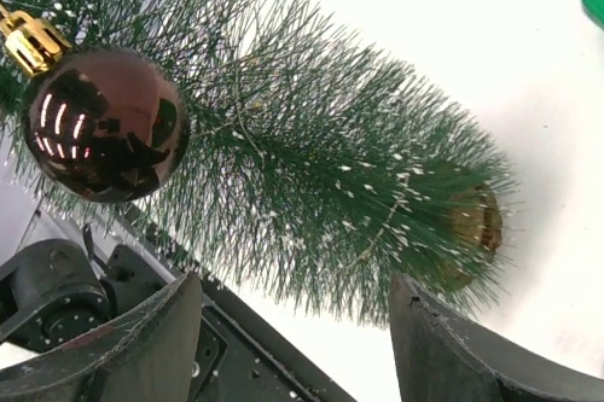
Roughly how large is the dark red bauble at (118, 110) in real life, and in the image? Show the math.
True span: about 3.4 cm
Opposite edges: (51, 178), (158, 72)
Span in pixels = sqrt((158 - 51)^2 + (178 - 72)^2) = 151 px
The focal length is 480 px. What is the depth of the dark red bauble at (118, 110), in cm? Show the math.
Distance from the camera = focal length * true span / span in pixels = 480 * 3.4 / 151 = 10.8 cm
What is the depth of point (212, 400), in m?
0.411
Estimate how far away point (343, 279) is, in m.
0.217
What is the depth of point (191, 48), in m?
0.169
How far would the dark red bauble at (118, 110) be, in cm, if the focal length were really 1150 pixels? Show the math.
Distance from the camera = focal length * true span / span in pixels = 1150 * 3.4 / 151 = 25.9 cm
